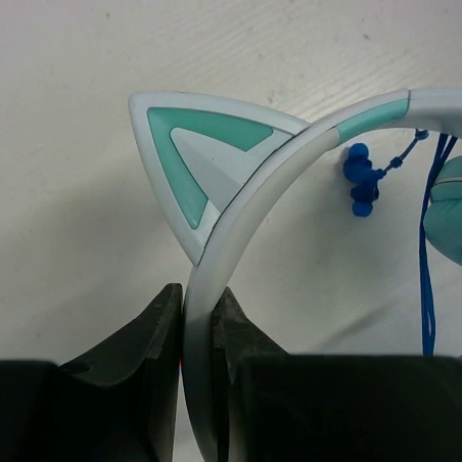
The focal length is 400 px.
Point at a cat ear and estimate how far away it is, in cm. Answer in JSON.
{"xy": [203, 143], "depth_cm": 11.7}
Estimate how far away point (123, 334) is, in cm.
9.8
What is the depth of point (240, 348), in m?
0.09
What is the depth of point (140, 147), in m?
0.12
